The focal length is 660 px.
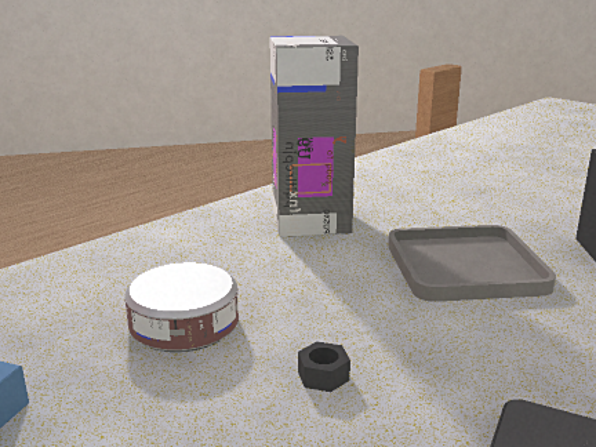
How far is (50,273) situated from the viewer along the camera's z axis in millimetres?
603

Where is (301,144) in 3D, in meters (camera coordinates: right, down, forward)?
(0.003, -0.077, 0.642)

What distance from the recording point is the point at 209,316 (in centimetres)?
47.9

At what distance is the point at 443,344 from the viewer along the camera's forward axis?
495 millimetres

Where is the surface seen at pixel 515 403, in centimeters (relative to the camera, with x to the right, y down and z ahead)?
(13.7, 11.4, 41.7)

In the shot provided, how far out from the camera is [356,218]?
724mm

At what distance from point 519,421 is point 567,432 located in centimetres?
2.8

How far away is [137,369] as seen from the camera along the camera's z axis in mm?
467

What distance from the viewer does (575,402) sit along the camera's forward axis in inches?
16.98

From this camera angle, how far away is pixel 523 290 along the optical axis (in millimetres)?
559

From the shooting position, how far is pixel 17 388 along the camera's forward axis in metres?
0.419

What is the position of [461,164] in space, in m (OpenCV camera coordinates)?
(0.222, -0.080, 0.901)

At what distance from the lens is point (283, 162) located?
2.123 ft
